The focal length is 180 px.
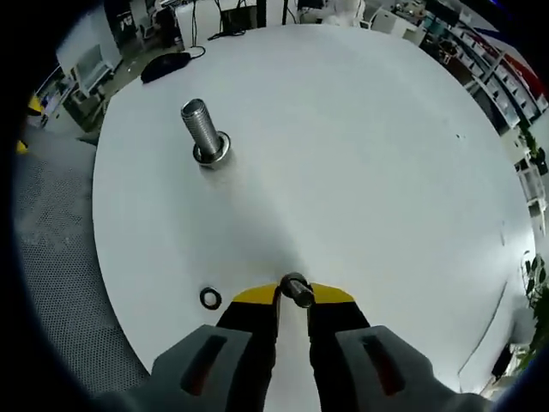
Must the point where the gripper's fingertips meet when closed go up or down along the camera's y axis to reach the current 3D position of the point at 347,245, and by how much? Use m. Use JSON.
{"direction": "up", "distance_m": 0.023}

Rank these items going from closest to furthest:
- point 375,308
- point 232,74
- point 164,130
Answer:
point 375,308
point 164,130
point 232,74

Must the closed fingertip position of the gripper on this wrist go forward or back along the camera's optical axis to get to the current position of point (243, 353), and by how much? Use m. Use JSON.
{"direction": "back", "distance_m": 0.084}

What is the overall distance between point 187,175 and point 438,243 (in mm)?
278

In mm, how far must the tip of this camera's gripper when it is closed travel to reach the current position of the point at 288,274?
12

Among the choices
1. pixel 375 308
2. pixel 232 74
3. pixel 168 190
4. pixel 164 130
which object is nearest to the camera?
pixel 375 308

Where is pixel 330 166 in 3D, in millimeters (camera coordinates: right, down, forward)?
(42, -37, 166)

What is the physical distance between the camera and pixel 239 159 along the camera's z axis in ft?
0.536

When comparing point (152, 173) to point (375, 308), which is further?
point (152, 173)

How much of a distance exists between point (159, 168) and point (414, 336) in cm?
32.8

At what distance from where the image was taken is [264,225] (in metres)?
0.146

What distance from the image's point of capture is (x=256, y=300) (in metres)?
0.082

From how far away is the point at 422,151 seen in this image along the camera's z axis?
18.5 cm

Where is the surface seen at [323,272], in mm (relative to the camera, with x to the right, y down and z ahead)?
(30, 53, 137)

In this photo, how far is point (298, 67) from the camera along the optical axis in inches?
8.67

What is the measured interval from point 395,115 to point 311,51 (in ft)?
0.656

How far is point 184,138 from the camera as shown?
16.9 centimetres

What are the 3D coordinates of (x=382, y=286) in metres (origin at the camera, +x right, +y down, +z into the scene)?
(0.085, 0.071, 0.134)

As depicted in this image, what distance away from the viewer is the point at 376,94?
21.2cm

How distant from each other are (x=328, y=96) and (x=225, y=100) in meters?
0.131

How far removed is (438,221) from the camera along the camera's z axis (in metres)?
0.157

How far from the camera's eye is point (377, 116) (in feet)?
0.642

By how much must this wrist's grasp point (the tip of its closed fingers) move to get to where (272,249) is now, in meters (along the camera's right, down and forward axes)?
(-0.023, -0.021, 0.013)

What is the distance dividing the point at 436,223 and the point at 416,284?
7.5 centimetres

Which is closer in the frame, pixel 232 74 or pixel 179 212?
pixel 179 212

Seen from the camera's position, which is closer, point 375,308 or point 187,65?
point 375,308

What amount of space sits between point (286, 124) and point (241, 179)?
0.078 metres
